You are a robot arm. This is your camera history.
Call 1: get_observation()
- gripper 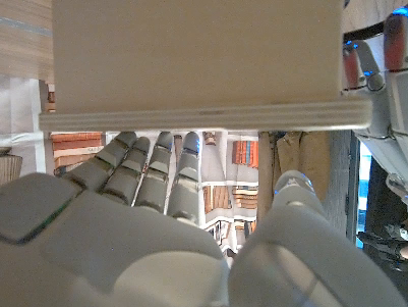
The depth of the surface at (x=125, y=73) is 9 cm.
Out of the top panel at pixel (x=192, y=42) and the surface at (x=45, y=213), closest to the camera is the surface at (x=45, y=213).
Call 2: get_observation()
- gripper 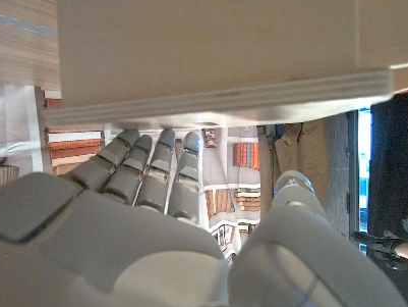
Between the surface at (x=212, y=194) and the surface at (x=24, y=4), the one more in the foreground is the surface at (x=24, y=4).
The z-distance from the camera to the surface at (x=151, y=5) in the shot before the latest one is 9 cm.
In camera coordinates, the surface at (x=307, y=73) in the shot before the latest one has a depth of 9 cm.
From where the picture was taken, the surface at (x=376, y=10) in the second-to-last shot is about 21 cm away.
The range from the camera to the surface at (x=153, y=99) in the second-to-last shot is 9 cm.
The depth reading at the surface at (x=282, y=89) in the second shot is 8 cm.
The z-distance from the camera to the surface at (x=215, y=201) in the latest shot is 105 cm.
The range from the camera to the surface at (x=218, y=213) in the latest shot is 107 cm.
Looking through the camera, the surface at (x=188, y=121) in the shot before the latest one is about 9 cm away.
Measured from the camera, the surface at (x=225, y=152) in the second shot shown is 114 cm away.
